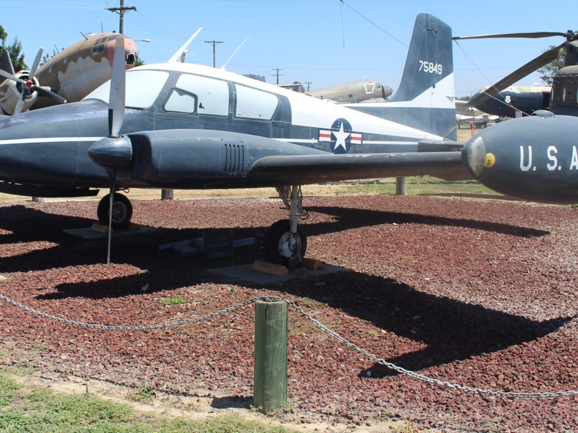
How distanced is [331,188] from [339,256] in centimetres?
1089

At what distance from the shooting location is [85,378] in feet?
17.2

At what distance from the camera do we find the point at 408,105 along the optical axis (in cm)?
1346

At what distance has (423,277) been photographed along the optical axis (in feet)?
28.3

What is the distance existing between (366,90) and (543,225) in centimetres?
2770

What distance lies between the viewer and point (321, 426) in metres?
4.47

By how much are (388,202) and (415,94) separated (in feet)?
11.1

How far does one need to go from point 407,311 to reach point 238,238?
16.2ft

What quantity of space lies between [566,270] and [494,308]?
2382 millimetres

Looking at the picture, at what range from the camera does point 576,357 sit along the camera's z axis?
19.3ft

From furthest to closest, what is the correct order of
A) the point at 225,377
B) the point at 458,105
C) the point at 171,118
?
the point at 458,105, the point at 171,118, the point at 225,377

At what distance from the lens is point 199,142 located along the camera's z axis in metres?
7.78

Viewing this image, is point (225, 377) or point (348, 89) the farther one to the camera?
point (348, 89)

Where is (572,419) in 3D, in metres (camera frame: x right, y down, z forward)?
(2.12, 1.52, 4.62)

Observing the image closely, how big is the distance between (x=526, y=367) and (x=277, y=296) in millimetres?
3010

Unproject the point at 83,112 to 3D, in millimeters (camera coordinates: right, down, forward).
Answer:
(-2954, -1498, 8616)

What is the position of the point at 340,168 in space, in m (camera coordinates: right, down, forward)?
(0.68, -0.63, 7.96)

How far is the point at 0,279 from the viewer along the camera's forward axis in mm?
8219

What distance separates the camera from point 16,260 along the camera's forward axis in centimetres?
942

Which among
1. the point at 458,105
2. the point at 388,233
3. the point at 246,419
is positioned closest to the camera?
the point at 246,419

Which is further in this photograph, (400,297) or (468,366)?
(400,297)

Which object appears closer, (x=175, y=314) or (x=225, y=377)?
(x=225, y=377)

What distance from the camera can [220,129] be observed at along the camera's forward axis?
30.8 feet
